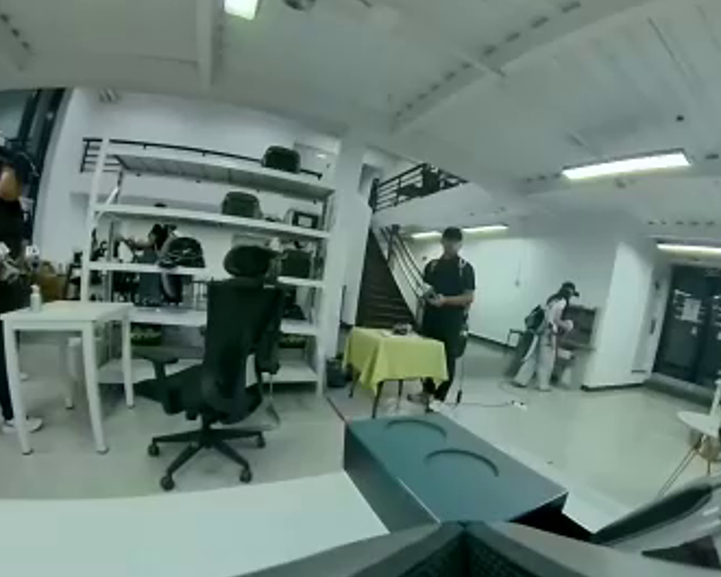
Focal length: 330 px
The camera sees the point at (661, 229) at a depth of 386 centimetres.
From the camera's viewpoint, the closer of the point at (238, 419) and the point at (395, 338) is the point at (238, 419).
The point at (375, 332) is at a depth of 288 centimetres.
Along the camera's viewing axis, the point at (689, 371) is 397 centimetres out.
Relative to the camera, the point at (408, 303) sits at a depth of 697 centimetres.
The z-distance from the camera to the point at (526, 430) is 248 centimetres.
